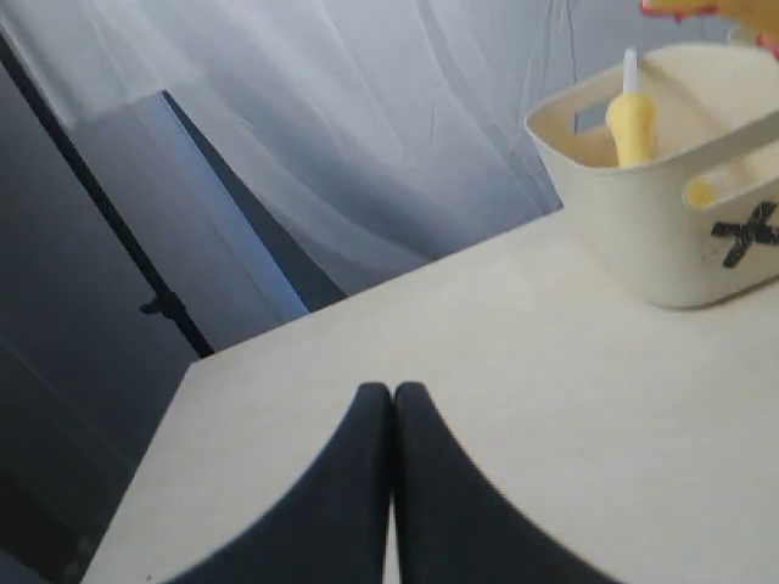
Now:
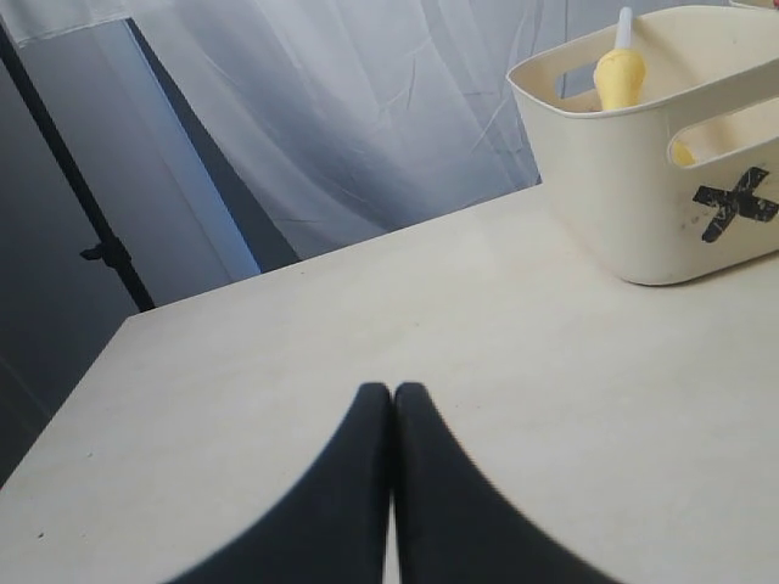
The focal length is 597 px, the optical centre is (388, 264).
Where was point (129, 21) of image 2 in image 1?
[165, 93]
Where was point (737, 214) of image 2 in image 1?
[753, 242]
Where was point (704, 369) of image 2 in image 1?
[735, 391]
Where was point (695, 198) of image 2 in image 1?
[713, 233]
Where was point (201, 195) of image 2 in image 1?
[243, 242]
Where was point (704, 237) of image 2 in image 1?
[724, 264]
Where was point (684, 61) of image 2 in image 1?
[689, 89]
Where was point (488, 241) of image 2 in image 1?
[522, 272]
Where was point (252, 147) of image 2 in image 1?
[287, 195]
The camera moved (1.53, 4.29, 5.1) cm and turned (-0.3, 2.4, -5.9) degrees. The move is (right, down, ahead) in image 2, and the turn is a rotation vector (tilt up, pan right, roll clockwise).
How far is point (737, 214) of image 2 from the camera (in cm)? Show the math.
In image 1: (753, 242)
Lens distortion: small
Corrected for the turn = (753, 242) rotated by (0.3, -2.4, 5.9) degrees = (720, 275)
Parallax in y = 275 − 214 = 61 px
Pixels from centre = 275 − 264 = 11 px
Depth = (focal length × move down − pixels from centre × move ahead) ÷ parallax = (597 × 4.29 − 11 × 5.1) ÷ 61 = (2561.13 − 56.1) ÷ 61 = 2505.03 ÷ 61 = 41.1 cm
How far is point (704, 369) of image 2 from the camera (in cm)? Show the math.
In image 1: (735, 391)
Lens distortion: small
Corrected for the turn = (735, 391) rotated by (0.3, -2.4, 5.9) degrees = (688, 418)
Parallax in y = 418 − 369 = 49 px
Pixels from centre = 418 − 264 = 154 px
Depth = (focal length × move down − pixels from centre × move ahead) ÷ parallax = (597 × 4.29 − 154 × 5.1) ÷ 49 = (2561.13 − 785.4) ÷ 49 = 1775.73 ÷ 49 = 36.2 cm
